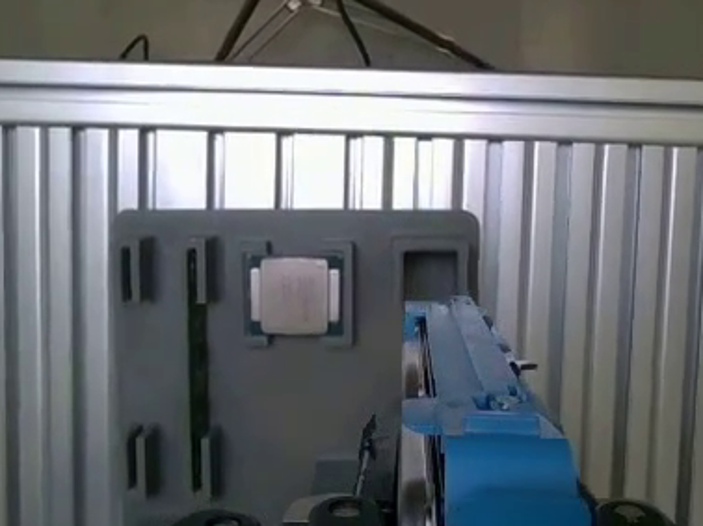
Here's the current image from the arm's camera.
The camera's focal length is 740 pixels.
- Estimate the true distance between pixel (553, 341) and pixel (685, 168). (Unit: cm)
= 12.5
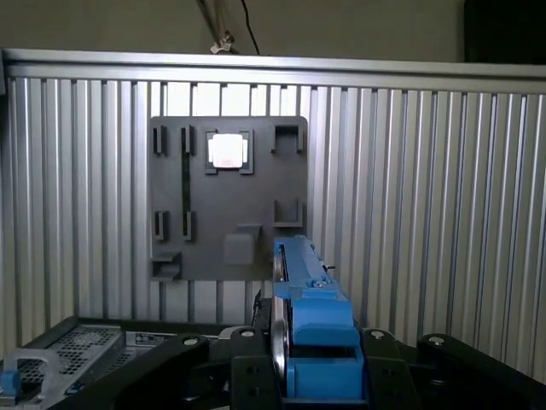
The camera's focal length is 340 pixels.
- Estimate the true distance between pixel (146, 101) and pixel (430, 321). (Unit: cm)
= 48.3
